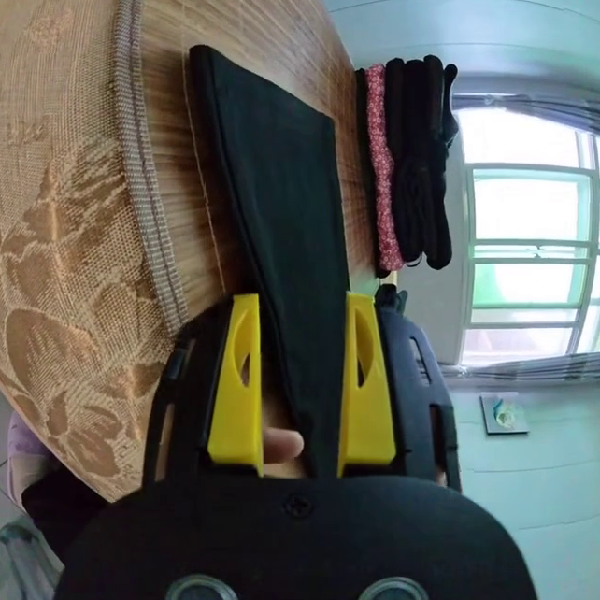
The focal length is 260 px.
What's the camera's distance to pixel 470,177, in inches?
101.1
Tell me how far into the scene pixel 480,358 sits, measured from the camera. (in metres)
3.294
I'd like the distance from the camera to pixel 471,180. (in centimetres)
257.7
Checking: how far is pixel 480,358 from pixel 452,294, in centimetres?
114.5
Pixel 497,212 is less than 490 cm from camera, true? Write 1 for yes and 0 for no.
1
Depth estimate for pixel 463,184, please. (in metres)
2.626
